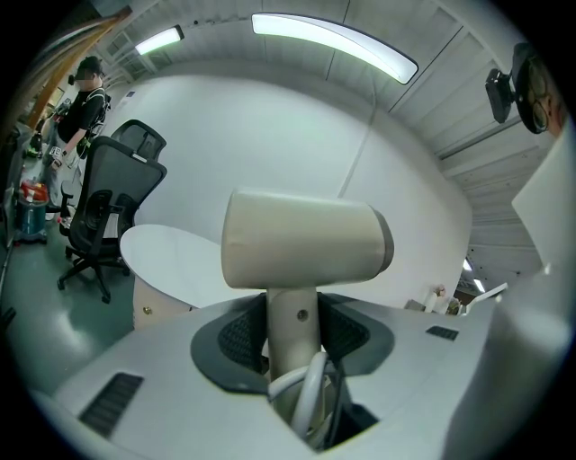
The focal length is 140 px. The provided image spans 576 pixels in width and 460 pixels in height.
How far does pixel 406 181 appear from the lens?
35.72 inches

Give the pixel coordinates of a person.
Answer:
(86, 91)

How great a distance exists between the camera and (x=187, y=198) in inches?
33.20

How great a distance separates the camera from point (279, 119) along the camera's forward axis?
0.885 m

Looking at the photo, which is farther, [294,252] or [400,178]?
[400,178]

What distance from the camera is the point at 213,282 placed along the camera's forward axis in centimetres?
42.8

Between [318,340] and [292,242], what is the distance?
2.80 inches

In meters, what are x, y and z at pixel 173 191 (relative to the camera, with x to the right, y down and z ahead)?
(-0.882, -0.281, 0.840)

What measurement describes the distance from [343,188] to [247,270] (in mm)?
955

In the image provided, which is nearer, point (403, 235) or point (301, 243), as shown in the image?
point (301, 243)

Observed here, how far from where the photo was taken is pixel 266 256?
67 mm

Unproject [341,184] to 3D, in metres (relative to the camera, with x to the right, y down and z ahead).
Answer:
(0.368, -0.304, 0.881)

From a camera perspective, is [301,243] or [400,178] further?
[400,178]

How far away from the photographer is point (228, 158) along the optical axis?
0.864 m

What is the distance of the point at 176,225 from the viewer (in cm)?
83.1

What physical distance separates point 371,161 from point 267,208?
117.1 cm

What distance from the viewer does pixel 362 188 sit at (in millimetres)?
886

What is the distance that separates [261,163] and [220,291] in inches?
31.95
